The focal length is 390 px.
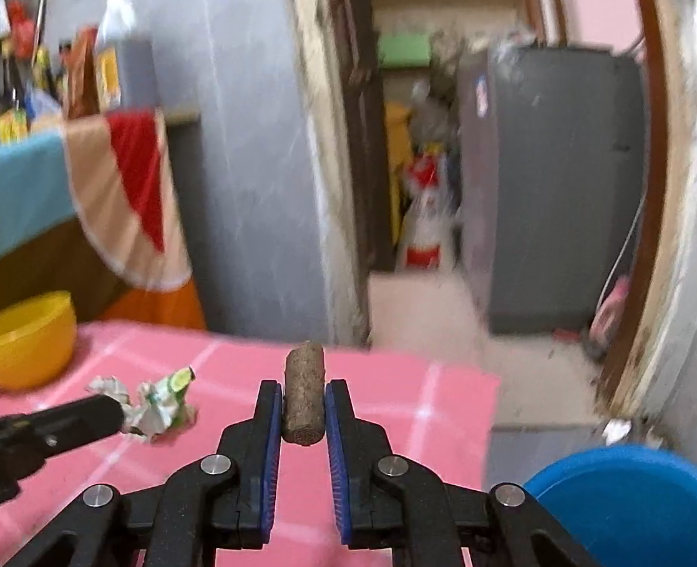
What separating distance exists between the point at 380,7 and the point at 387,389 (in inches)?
70.60

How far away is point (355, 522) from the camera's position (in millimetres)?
65

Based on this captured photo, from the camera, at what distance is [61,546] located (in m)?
0.04

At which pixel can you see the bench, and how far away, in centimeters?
(364, 393), 27.0 centimeters

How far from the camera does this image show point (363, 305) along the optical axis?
31.42 inches

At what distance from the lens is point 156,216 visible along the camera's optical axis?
19.69 inches

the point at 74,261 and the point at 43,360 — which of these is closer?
the point at 43,360

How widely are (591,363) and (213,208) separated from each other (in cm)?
104.9

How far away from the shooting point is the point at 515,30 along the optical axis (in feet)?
4.51

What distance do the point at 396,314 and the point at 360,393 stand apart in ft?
3.26

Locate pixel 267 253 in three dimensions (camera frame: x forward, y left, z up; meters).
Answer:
(0.698, 0.149, 0.055)

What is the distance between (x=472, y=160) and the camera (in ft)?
3.68

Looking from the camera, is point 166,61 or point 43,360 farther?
point 166,61

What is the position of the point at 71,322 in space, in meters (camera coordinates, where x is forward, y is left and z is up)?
(0.300, 0.267, -0.038)

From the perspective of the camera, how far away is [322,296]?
0.72 m

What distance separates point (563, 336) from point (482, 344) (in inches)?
10.54

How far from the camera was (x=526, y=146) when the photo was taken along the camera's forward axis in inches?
32.58

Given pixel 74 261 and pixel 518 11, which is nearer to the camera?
pixel 74 261
